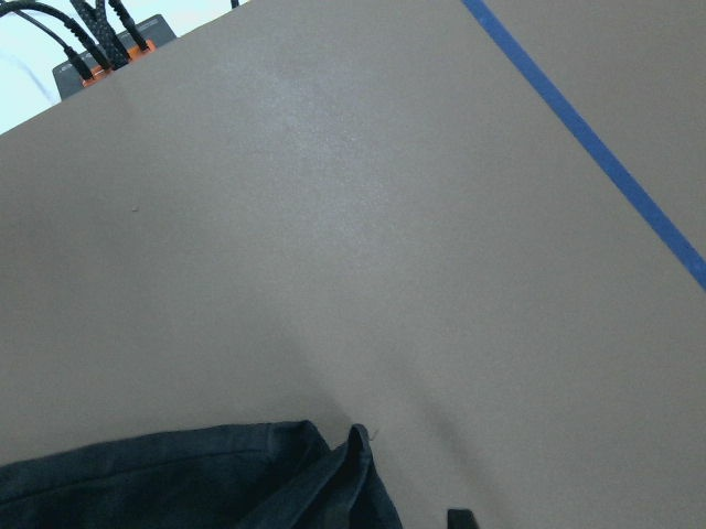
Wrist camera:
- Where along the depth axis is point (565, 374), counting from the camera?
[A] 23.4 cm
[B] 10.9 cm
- [A] 23.4 cm
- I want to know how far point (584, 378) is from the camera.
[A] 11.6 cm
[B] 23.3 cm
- [B] 23.3 cm
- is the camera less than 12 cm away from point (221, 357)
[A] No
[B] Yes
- [A] No
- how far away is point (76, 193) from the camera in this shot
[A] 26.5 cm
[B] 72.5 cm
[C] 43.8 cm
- [A] 26.5 cm
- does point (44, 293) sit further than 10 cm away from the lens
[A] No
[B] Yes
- [B] Yes
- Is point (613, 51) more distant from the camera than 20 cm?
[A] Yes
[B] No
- [A] Yes
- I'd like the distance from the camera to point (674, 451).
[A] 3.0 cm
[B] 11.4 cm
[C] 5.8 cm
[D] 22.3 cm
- [D] 22.3 cm
